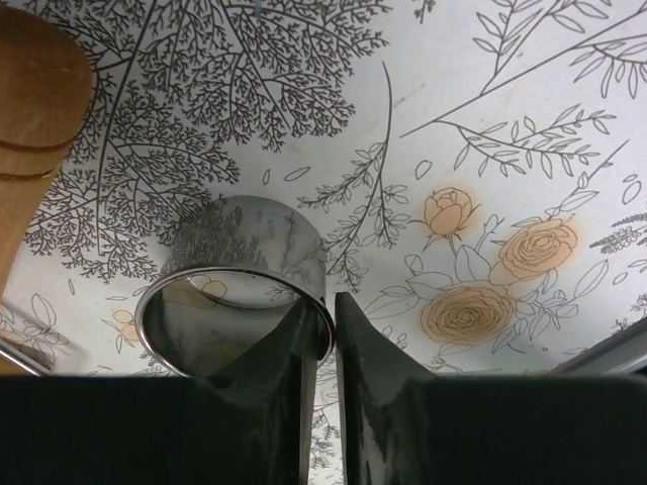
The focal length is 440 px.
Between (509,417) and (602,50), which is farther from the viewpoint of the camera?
(602,50)

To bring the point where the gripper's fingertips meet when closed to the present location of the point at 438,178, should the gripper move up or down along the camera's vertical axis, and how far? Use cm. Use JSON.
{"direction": "up", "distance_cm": 4.1}

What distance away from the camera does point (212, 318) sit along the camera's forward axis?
0.553 feet

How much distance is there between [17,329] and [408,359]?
18.0 cm

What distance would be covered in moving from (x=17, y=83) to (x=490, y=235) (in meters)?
0.142

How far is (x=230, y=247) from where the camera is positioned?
0.422 feet

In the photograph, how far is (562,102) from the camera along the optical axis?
12.2 centimetres

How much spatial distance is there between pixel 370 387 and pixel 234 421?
0.108 ft

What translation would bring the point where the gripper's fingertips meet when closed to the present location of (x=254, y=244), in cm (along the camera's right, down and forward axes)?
(-2.2, -2.0, -1.8)

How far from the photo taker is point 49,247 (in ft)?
0.517

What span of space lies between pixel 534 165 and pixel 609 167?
0.94 inches

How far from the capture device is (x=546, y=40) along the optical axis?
11.1cm

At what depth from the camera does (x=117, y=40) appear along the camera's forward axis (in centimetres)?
11.2

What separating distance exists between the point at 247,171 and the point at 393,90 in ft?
0.165

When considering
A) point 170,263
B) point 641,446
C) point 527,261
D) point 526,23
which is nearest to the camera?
point 641,446

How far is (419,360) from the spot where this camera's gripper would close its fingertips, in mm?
77

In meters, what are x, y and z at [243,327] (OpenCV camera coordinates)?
(-0.031, 0.033, 0.171)

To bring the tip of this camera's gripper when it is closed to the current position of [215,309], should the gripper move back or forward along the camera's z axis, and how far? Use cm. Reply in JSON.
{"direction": "forward", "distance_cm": 2.2}

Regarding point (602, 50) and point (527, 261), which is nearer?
point (602, 50)

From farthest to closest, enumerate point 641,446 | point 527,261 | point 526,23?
point 527,261 → point 526,23 → point 641,446

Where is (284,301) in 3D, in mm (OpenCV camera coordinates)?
(-15, 23, 173)

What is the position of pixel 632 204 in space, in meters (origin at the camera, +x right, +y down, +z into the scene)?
(0.104, -0.013, 0.144)

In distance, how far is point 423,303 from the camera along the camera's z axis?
0.580 ft

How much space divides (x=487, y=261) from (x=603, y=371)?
0.098 m

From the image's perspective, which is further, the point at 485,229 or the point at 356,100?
the point at 485,229

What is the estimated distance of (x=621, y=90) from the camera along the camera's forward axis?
0.119 meters

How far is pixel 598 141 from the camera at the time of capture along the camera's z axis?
13.0 centimetres
